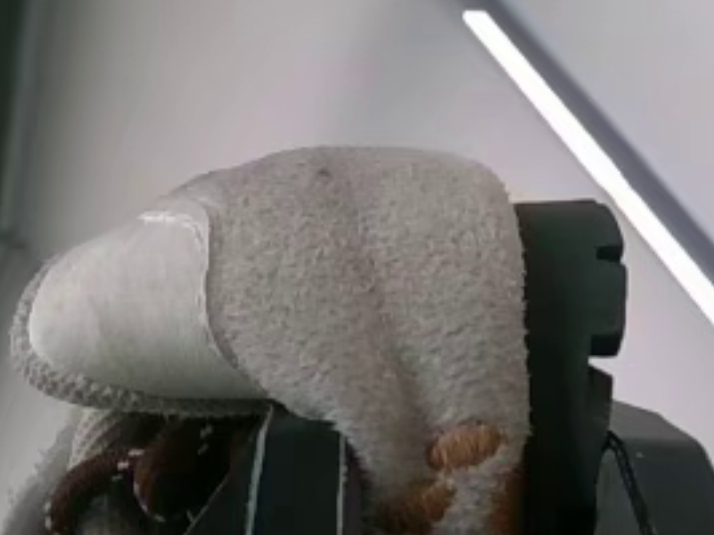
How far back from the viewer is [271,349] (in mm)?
83

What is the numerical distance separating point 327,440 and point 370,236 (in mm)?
17

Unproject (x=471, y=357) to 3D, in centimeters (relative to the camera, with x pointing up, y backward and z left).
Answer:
(-0.7, -8.1, -0.9)

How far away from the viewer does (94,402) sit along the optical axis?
10.5 centimetres

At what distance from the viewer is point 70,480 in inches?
4.34

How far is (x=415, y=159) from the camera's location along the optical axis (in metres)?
0.094

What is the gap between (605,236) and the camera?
0.296 ft

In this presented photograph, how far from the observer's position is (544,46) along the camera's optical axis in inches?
45.45

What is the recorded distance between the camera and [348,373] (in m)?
0.081

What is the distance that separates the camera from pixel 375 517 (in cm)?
7.8

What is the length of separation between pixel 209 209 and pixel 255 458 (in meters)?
0.024

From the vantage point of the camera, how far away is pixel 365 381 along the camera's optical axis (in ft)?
0.265

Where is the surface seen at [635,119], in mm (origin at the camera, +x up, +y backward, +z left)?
(149, -1077, -282)

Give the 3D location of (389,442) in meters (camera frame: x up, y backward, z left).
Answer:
(-0.013, -0.079, -0.002)

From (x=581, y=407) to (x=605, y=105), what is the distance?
1065 millimetres
